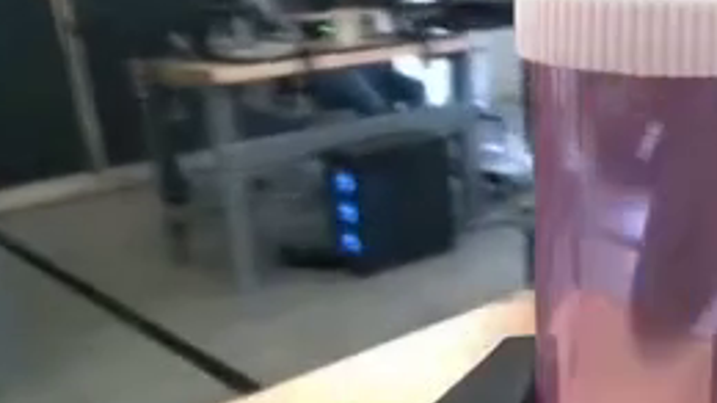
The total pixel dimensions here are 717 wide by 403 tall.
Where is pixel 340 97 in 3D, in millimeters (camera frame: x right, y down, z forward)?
(-59, -443, 3939)

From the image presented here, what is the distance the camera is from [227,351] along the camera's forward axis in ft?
9.790

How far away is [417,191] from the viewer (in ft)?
11.671

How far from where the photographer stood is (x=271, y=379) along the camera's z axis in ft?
8.976

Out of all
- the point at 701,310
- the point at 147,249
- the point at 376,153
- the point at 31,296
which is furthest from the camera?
the point at 147,249

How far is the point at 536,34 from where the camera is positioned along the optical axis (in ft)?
0.239

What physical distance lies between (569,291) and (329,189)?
136.12 inches

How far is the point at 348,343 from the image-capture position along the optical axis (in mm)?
2919

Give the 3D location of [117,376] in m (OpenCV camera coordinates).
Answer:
(-0.711, 0.534, 2.900)

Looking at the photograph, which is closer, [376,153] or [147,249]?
[376,153]

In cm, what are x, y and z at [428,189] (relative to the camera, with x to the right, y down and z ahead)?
(29.0, -4.9, 358.7)

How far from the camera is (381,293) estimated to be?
131.14 inches

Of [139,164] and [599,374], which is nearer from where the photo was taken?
[599,374]

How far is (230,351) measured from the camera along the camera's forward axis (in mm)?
2981

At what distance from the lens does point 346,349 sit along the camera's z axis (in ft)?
9.504

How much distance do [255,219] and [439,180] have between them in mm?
755

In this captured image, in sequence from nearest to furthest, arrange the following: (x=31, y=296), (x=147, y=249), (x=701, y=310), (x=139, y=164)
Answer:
(x=701, y=310) < (x=31, y=296) < (x=147, y=249) < (x=139, y=164)

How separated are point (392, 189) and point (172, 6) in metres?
1.687

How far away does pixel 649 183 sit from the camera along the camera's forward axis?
0.227 ft

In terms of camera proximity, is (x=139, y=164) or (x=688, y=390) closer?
(x=688, y=390)

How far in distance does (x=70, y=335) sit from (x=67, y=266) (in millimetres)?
813

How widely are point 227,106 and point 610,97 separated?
3438 millimetres
